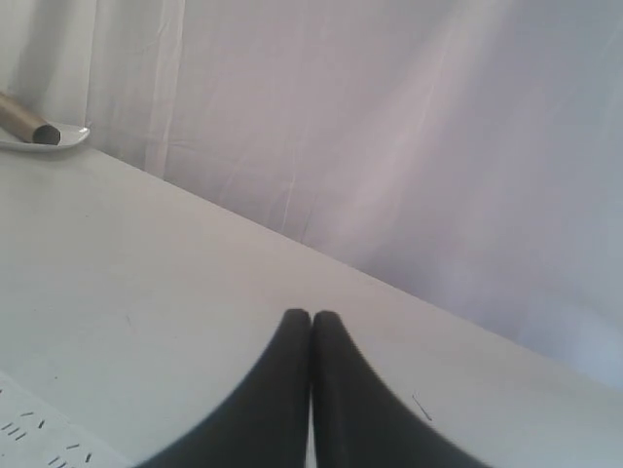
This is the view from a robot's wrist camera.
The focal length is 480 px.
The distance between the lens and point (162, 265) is sixty-one centimetres.
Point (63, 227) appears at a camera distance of sixty-three centimetres.
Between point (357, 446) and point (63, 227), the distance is sixty-five centimetres.
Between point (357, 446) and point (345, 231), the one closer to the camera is point (357, 446).
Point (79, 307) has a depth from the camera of forty-eight centimetres.
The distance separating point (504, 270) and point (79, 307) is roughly fifty-six centimetres.
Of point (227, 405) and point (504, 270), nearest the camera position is point (227, 405).
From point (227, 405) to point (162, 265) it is fifty-six centimetres.
